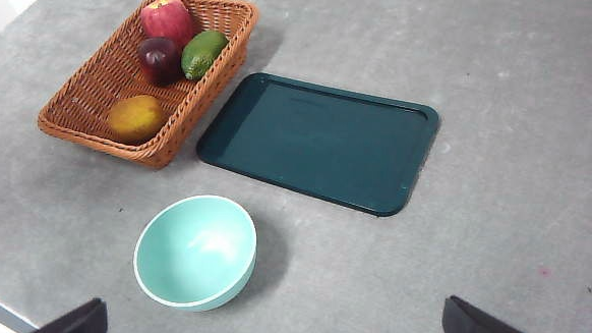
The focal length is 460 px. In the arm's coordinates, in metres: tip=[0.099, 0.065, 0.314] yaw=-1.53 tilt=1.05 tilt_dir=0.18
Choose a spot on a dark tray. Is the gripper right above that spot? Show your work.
Dark tray: pixel (340, 147)
Going straight down, the gripper lands: below the picture
Offset right in the picture ≈ 0.014 m
Offset up in the picture ≈ 0.335 m
Picture right, in the arm's axes = (cos(yaw), sin(yaw)) = (cos(-1.53), sin(-1.53)) = (0.041, -0.999)
Picture up, in the arm's axes = (-sin(yaw), cos(yaw)) = (0.999, 0.041)
Move = offset right × picture right + offset up × picture up = 0.014 × (0.041, -0.999) + 0.335 × (0.999, 0.041) = (0.335, 0.000) m
New position = tip + move = (0.099, 0.065) + (0.335, 0.000) = (0.434, 0.065) m
Distance to move = √(0.335² + 0.000²) = 0.335 m
Lined up (within 0.02 m)? 0.335 ≥ 0.02, so no
